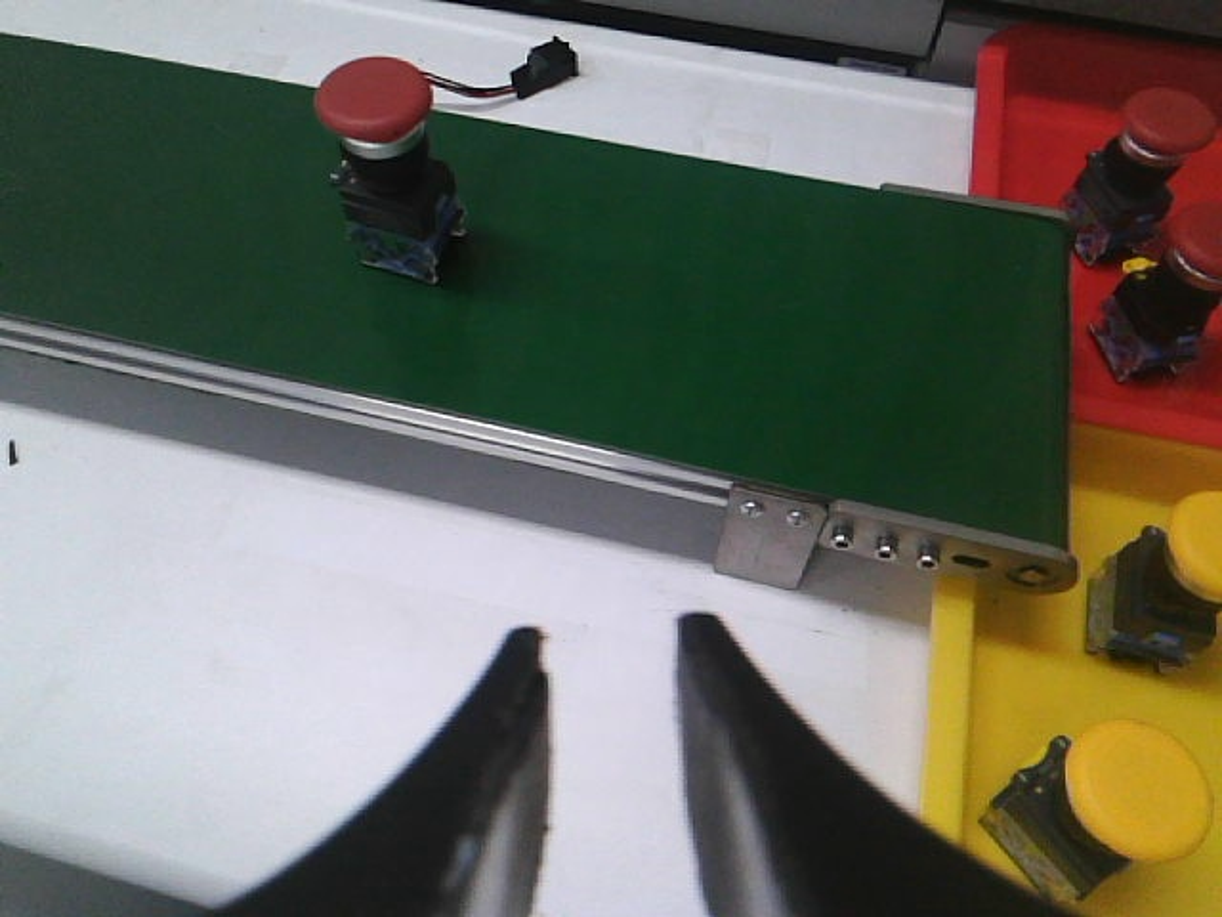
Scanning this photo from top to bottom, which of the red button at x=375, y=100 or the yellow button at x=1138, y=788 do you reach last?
the yellow button
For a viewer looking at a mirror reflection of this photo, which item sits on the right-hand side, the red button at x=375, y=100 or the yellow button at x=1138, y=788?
the red button
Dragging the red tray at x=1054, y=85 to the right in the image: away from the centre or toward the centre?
away from the centre
